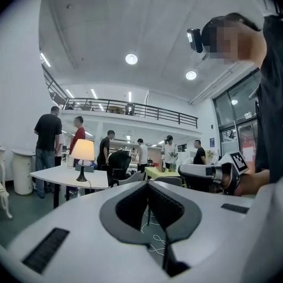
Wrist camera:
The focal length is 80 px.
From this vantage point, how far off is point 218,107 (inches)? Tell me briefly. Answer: The camera is separated from point 218,107 by 124.6 inches.
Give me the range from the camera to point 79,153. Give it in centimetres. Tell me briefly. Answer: The z-distance from the camera to point 79,153 is 57.9 centimetres.
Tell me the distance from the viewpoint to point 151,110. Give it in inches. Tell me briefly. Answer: Relative to the camera, point 151,110 sits at a depth of 161.4 inches.
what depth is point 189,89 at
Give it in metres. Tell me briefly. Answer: The camera is separated from point 189,89 by 3.994 metres.
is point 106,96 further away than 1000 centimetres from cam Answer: No
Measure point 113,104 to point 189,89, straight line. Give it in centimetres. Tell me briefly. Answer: Point 113,104 and point 189,89 sit about 438.8 centimetres from each other.
